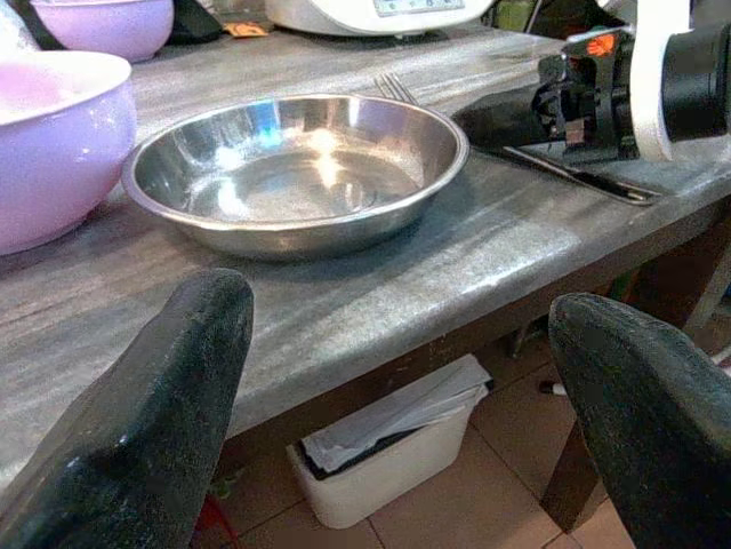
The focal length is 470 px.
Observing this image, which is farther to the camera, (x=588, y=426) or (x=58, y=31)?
(x=58, y=31)

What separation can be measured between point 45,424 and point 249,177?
15.0 cm

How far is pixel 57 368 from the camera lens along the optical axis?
5.89 inches

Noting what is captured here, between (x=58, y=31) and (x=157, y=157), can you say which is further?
(x=58, y=31)

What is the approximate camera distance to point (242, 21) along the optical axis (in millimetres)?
622

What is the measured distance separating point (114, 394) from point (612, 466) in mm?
78

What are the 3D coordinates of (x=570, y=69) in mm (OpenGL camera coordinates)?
(93, 95, -212)

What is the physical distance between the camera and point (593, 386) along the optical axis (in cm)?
8.3

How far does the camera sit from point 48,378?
14.7 centimetres

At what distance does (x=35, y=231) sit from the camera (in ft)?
0.65

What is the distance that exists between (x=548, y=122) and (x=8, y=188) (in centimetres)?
24.0

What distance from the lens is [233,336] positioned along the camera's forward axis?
8.8 cm

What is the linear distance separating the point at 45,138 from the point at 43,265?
2.19 inches

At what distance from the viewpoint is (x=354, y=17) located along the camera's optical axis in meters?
0.51

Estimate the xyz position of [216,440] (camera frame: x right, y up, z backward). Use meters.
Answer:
(-0.027, -0.029, -0.080)

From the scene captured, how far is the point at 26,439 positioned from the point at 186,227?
0.274 ft

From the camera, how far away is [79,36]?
0.47 meters

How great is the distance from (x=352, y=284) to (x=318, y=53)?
1.315 ft

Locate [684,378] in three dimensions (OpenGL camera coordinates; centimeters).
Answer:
(4.4, -1.4, -6.4)

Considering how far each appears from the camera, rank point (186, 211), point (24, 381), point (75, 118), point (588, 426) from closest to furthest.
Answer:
point (588, 426) → point (24, 381) → point (75, 118) → point (186, 211)

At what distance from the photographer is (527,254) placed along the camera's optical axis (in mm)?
195

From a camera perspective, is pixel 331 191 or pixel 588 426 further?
pixel 331 191

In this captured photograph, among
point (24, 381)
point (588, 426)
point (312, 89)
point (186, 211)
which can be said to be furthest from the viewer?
point (312, 89)
